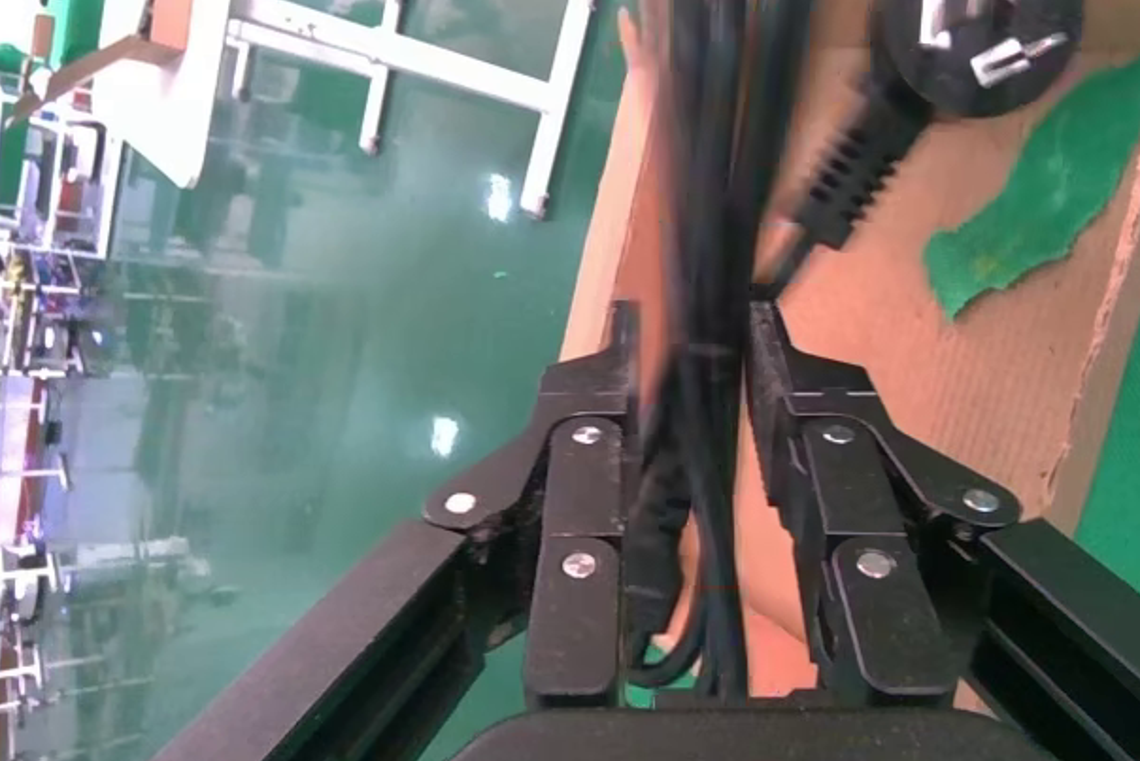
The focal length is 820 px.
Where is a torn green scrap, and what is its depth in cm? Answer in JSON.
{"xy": [1042, 201], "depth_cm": 25.8}
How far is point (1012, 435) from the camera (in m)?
0.264
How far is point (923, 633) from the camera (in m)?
0.086
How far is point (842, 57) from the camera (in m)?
0.313
